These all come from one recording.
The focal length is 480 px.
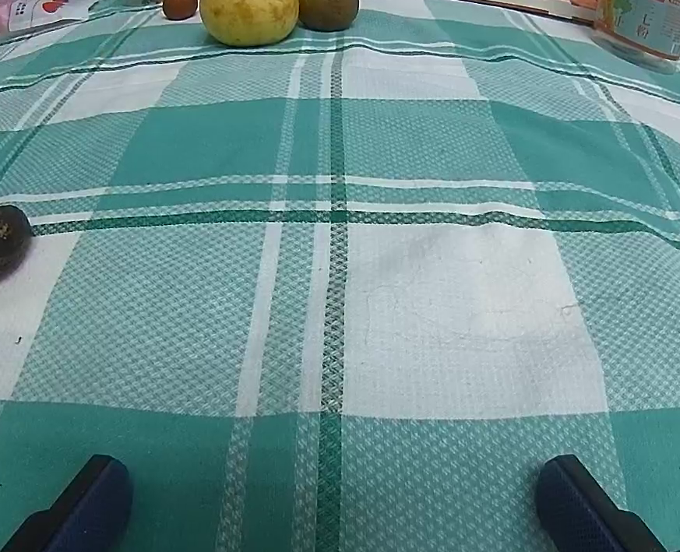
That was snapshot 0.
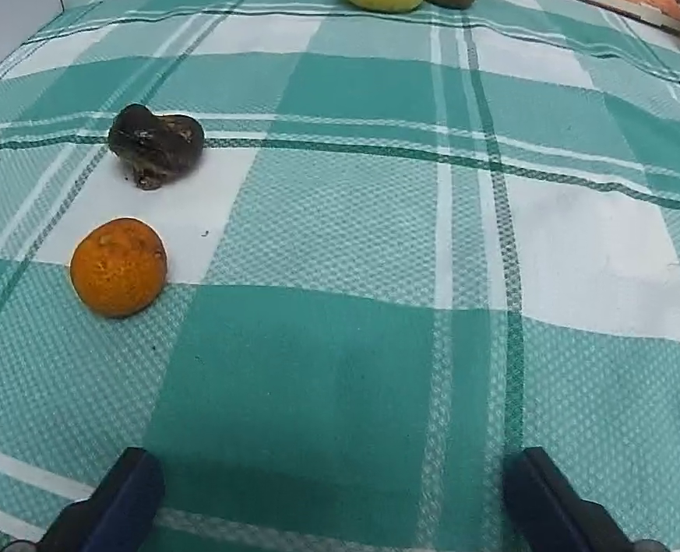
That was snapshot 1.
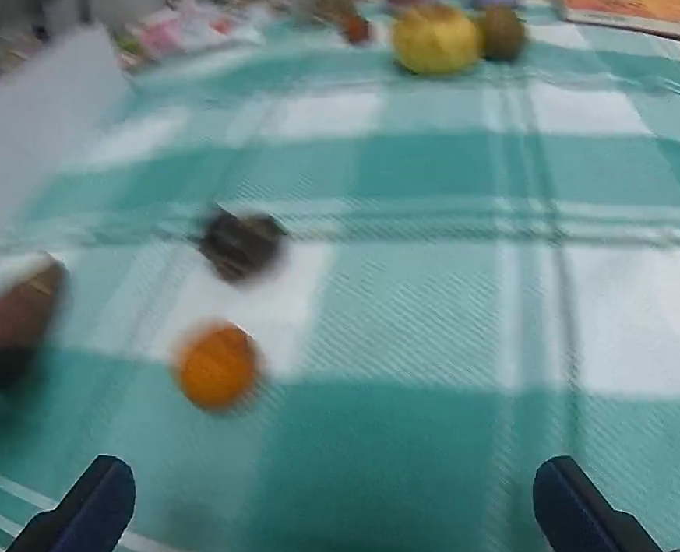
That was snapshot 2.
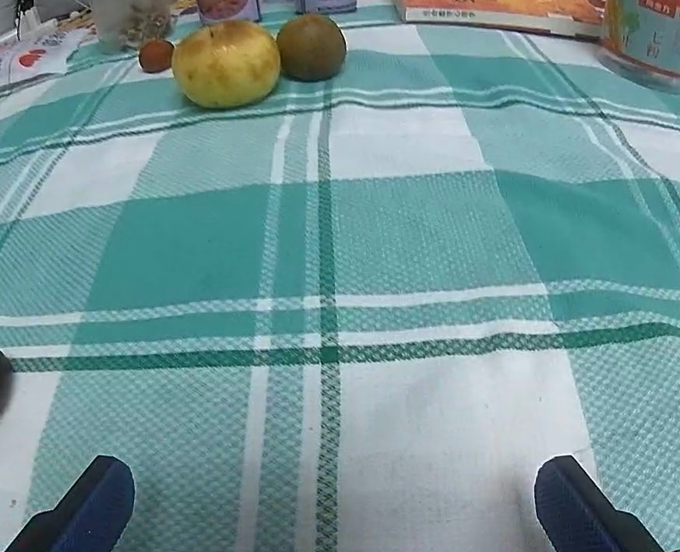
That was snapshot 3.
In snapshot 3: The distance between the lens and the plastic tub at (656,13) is 0.274 meters.
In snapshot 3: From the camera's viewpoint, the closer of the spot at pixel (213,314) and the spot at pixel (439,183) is the spot at pixel (213,314).
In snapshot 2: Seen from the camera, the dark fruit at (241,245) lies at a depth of 0.200 meters.
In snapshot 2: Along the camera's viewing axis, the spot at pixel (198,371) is 0.156 meters out.
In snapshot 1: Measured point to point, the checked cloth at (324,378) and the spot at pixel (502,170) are 0.120 meters apart.
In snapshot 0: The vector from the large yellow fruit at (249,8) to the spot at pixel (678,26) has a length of 0.359 meters.
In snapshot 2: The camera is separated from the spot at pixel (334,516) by 0.129 meters.
